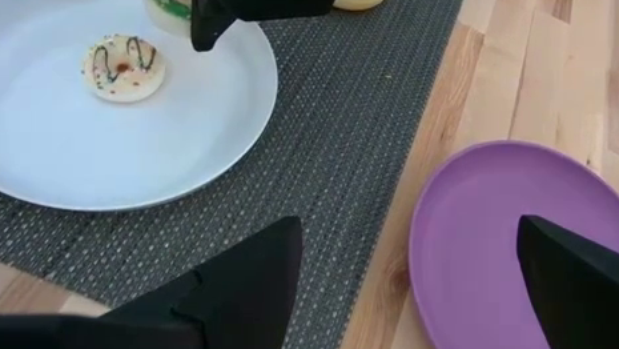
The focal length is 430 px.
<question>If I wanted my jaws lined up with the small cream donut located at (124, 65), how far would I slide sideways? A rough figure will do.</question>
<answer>left: 7 inches</answer>
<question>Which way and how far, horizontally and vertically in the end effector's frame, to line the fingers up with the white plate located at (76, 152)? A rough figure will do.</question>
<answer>left: 7 inches / down: 1 inch</answer>
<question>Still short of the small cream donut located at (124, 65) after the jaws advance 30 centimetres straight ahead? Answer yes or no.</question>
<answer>no</answer>
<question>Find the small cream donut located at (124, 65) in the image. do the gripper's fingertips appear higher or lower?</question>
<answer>lower</answer>
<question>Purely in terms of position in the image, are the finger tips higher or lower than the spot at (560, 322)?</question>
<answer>higher</answer>
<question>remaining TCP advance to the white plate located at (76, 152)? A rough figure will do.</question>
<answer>6 inches</answer>
